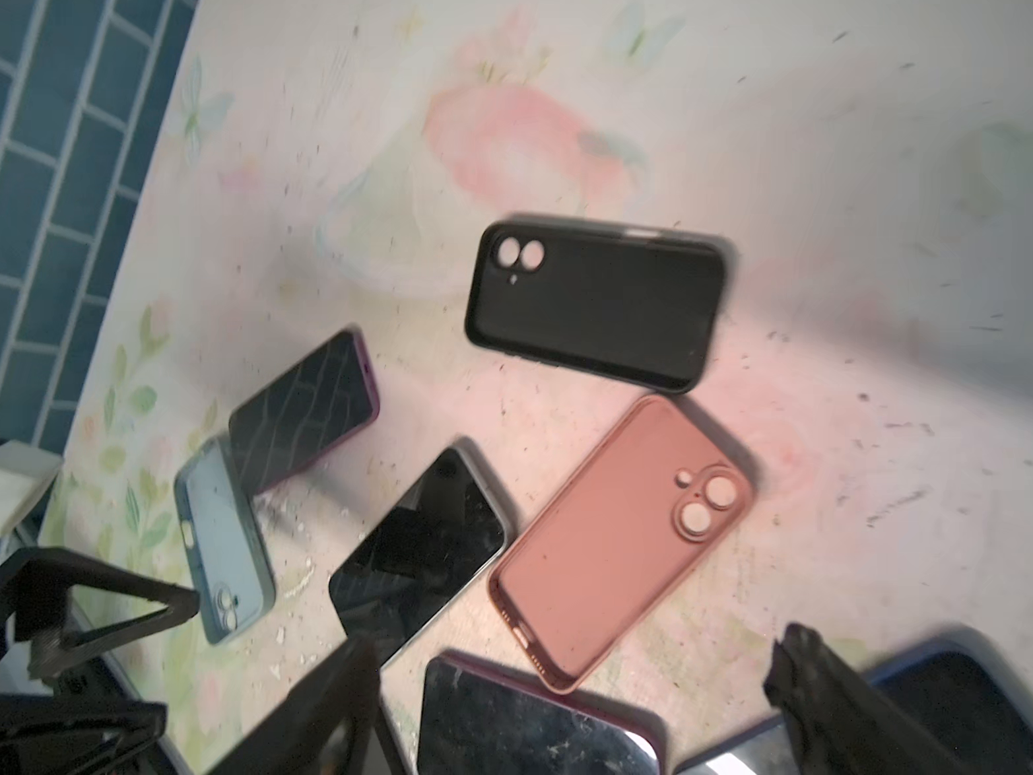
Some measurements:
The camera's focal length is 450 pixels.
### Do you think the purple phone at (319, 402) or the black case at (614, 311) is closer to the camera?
black case

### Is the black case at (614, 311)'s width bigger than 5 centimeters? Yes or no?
Yes

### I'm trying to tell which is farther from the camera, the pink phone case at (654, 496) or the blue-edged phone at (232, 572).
blue-edged phone

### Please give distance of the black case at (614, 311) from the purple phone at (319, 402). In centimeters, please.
23.4

